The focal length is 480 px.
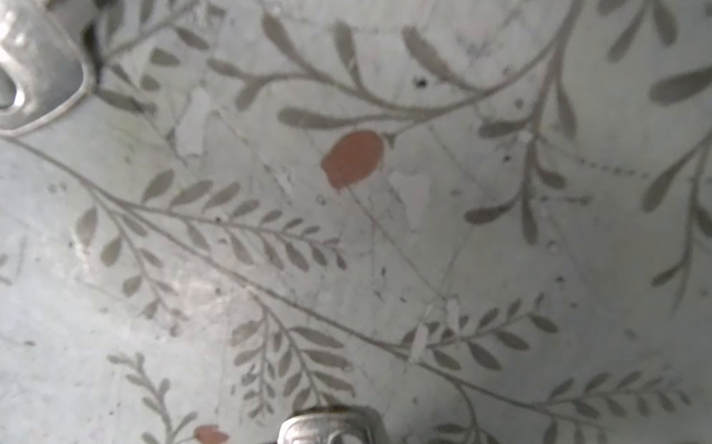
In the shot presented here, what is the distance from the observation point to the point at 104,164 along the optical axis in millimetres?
84

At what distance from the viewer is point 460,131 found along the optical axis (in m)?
0.079

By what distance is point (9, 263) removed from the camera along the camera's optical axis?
0.089 meters

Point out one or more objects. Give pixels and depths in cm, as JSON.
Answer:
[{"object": "table", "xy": [608, 165], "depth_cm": 7.9}]

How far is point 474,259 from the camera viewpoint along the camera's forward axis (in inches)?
3.32

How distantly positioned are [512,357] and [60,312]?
0.085m

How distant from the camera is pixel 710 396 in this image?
88 millimetres

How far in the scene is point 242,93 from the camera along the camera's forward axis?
80mm

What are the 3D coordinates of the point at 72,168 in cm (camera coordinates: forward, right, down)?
(8.4, -4.7, -0.8)

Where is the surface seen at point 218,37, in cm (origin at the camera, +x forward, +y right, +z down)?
(7.8, -2.1, -2.6)

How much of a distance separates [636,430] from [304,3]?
9.5cm

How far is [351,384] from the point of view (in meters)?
0.092

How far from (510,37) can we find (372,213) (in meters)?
0.033

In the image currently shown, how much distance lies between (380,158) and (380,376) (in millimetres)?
39

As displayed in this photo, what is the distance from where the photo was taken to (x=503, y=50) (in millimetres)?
76
